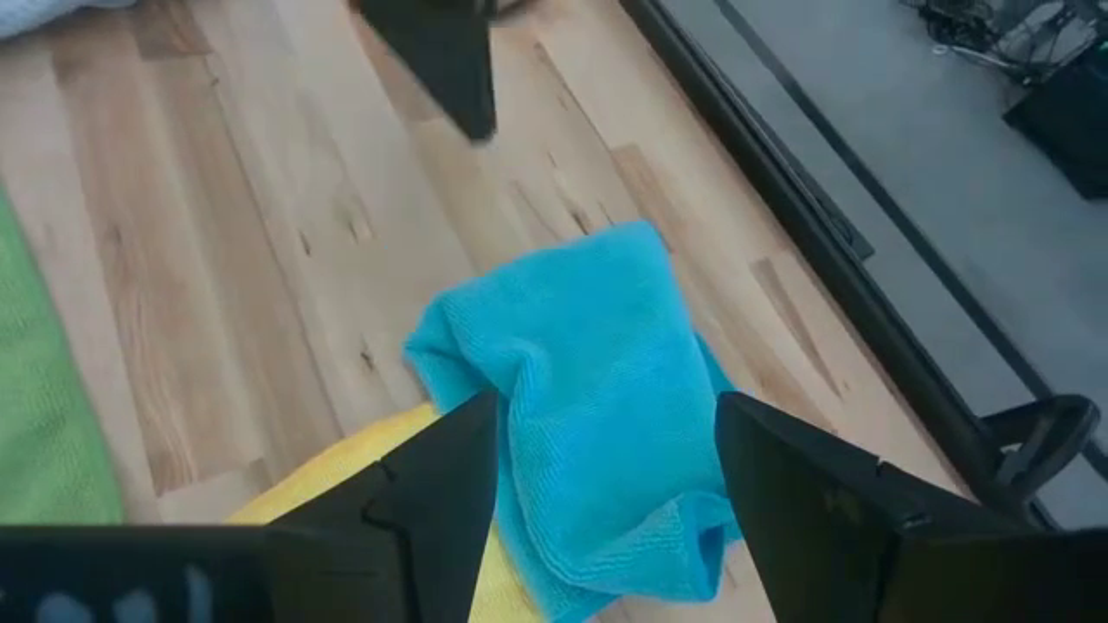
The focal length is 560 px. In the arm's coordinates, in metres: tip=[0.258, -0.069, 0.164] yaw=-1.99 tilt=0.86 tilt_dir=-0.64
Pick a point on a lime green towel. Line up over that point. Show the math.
Lime green towel: pixel (59, 487)
Spot straight below the gripper: (486, 520)
Offset right in the image ≈ -0.181 m
Offset up in the image ≈ 0.007 m
Image right, in the arm's axes = (cos(yaw), sin(yaw)) = (cos(-1.99), sin(-1.99)) = (-0.407, -0.913)
Image up, in the arm's axes = (-sin(yaw), cos(yaw)) = (0.913, -0.407)
Move = offset right · image right + offset up · image up = -0.181 · (-0.407, -0.913) + 0.007 · (0.913, -0.407) = (0.080, 0.162) m
Goal = tip + move = (0.258, -0.069) + (0.080, 0.162) = (0.338, 0.093) m
Length of the move = √(0.080² + 0.162²) = 0.181 m
Lined up already (within 0.02 m)? 0.181 ≥ 0.02, so no
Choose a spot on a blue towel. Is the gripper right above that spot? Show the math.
Blue towel: pixel (563, 331)
Spot straight below the gripper: (486, 520)
Offset right in the image ≈ 0.030 m
Offset up in the image ≈ 0.089 m
Image right, in the arm's axes = (cos(yaw), sin(yaw)) = (cos(-1.99), sin(-1.99)) = (-0.407, -0.913)
Image up, in the arm's axes = (-sin(yaw), cos(yaw)) = (0.913, -0.407)
Move = offset right · image right + offset up · image up = 0.030 · (-0.407, -0.913) + 0.089 · (0.913, -0.407) = (0.069, -0.064) m
Goal = tip + move = (0.258, -0.069) + (0.069, -0.064) = (0.327, -0.133) m
Length of the move = √(0.069² + (-0.064)²) = 0.094 m
Lined up (within 0.02 m)? 0.094 ≥ 0.02, so no
